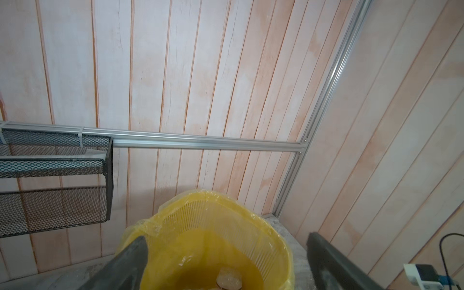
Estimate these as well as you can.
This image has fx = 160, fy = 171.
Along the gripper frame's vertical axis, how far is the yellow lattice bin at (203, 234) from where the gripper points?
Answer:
27.9 centimetres down
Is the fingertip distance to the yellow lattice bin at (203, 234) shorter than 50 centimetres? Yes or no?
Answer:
yes
